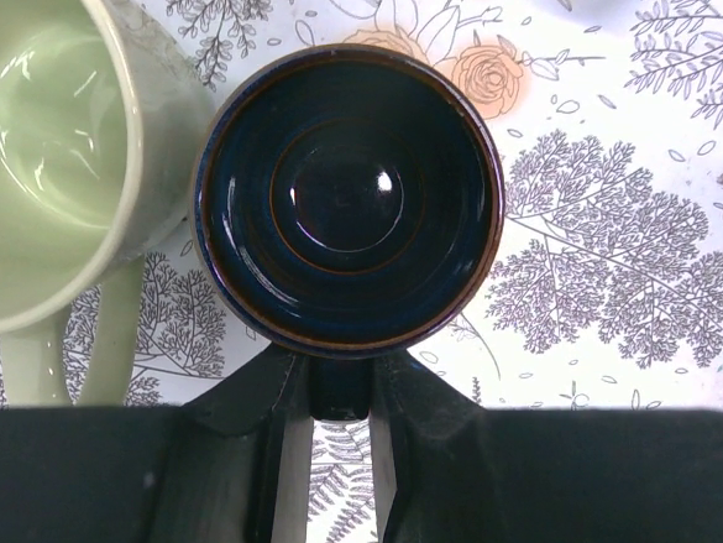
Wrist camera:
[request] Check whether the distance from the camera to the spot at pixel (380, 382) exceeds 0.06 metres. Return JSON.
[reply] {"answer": true}
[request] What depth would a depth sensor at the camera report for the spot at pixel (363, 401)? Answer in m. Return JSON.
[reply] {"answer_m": 0.115}
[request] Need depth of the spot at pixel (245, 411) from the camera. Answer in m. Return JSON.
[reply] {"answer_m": 0.075}
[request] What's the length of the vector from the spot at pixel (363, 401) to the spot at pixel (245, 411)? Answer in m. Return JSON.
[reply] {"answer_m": 0.045}
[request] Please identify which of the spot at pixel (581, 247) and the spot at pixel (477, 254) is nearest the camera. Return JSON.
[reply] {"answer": "spot at pixel (477, 254)"}
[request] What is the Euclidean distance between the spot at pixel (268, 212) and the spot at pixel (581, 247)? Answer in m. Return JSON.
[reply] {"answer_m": 0.140}
